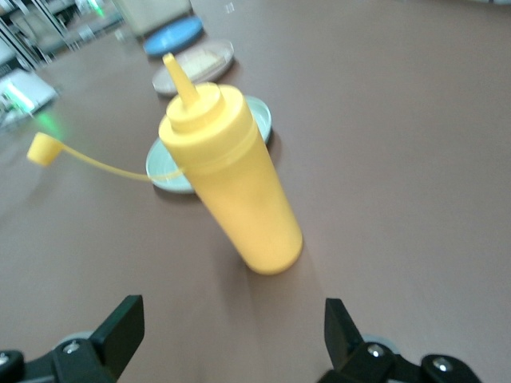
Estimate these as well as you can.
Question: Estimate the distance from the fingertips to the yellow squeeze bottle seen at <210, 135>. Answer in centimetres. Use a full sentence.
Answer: Right now, the yellow squeeze bottle seen at <210, 135> is 9.7cm from the gripper tips.

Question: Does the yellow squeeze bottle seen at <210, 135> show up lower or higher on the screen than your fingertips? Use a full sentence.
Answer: In the 2D image, the yellow squeeze bottle seen at <210, 135> appears higher than the fingertips.

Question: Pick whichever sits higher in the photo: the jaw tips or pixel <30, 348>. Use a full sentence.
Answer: In the photo, the jaw tips appear higher than pixel <30, 348>.

